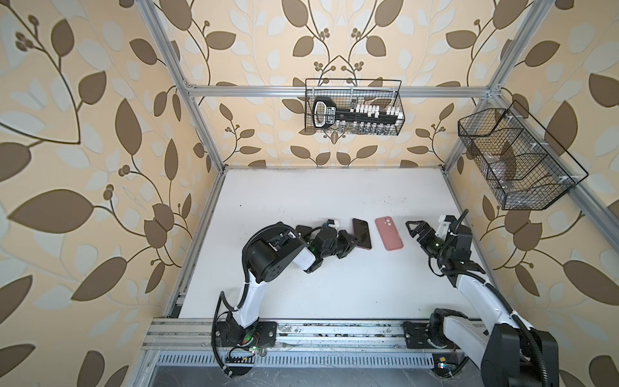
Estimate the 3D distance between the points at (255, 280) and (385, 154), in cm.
89.9
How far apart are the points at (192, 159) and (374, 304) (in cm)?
92.5
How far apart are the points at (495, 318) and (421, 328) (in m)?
0.357
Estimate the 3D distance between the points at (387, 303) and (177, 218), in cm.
84.2
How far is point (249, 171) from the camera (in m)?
1.230
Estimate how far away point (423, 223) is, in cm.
77.5
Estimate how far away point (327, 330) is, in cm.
76.9
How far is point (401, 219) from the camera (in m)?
1.032
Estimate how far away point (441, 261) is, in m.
0.666
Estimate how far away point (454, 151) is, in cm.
115.6
